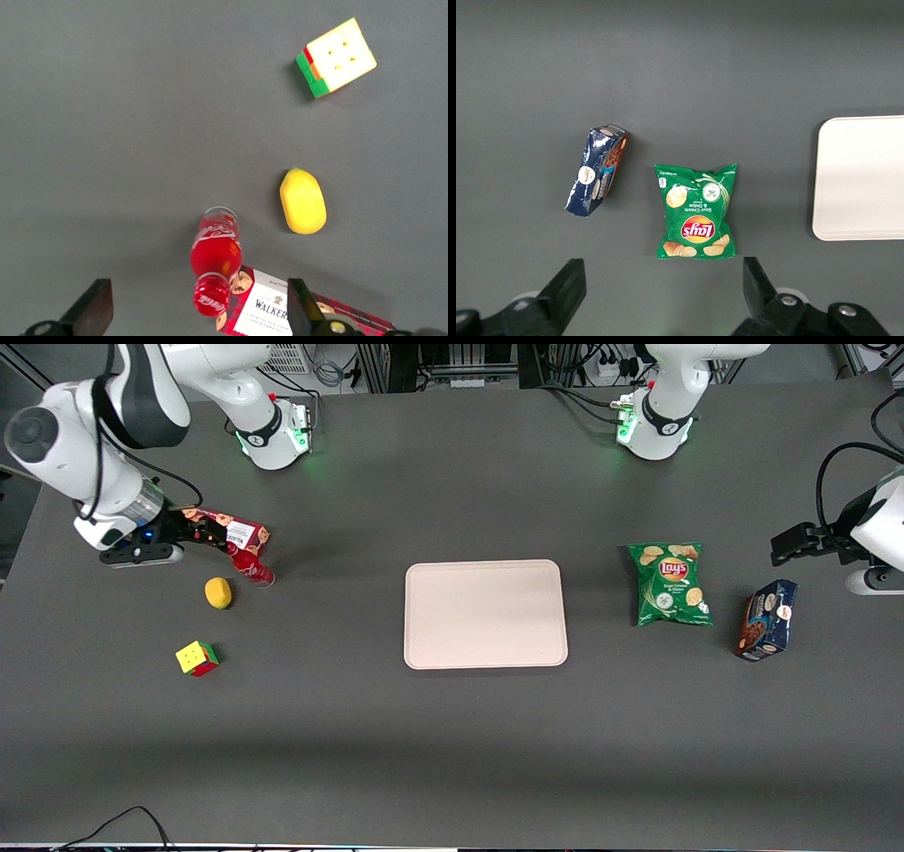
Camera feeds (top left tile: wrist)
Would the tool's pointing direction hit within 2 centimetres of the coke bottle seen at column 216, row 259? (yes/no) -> No.
